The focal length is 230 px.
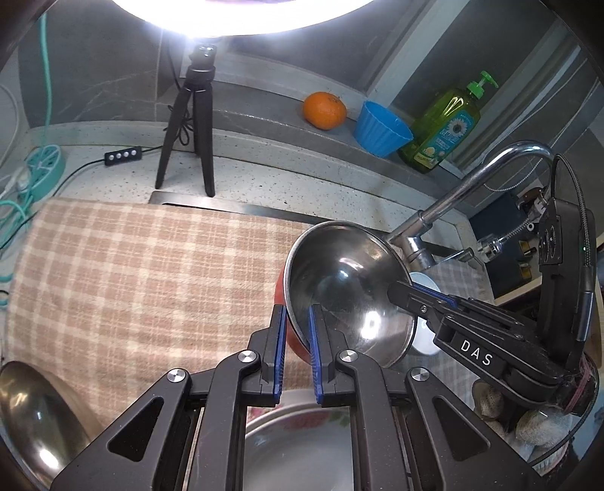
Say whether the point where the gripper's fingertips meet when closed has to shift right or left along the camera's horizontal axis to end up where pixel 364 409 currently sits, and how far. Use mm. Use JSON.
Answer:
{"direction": "right", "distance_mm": 19}

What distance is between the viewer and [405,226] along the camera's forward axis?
35.0 cm

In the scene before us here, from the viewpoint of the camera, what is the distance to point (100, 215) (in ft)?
0.688

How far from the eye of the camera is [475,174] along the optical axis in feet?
0.753

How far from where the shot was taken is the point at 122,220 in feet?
0.722

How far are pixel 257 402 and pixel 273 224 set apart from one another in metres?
0.248

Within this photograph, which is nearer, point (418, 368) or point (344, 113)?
point (418, 368)

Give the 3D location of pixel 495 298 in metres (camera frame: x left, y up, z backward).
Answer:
(-0.540, -0.130, -0.455)

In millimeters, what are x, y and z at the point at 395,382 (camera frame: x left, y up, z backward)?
(-35, -47, -68)

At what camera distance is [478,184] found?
0.769 feet

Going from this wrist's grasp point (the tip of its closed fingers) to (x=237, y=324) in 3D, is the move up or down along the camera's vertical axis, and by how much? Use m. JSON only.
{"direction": "down", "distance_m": 0.041}

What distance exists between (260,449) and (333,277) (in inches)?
6.44

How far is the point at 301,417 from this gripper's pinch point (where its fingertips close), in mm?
107

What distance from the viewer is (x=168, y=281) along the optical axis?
0.216 metres

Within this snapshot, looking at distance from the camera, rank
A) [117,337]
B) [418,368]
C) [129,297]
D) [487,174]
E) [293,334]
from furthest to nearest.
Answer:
[487,174], [129,297], [117,337], [293,334], [418,368]

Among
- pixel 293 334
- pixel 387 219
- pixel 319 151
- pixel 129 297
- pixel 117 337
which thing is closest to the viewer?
pixel 293 334

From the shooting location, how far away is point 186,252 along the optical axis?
238mm

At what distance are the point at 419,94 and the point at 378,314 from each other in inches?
19.13

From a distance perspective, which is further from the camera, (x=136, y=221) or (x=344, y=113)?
(x=344, y=113)

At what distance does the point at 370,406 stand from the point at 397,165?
1.507ft

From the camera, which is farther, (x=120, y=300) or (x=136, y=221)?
(x=136, y=221)

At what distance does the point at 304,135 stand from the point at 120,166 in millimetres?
314

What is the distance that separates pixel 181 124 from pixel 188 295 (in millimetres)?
200

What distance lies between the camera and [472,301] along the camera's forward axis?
0.146m

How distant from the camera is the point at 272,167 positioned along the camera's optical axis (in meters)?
0.393

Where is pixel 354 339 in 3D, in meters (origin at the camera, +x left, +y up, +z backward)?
(-0.043, -0.068, -0.165)

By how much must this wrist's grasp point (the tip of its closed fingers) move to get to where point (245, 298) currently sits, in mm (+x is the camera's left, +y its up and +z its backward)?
(56, -16, -111)
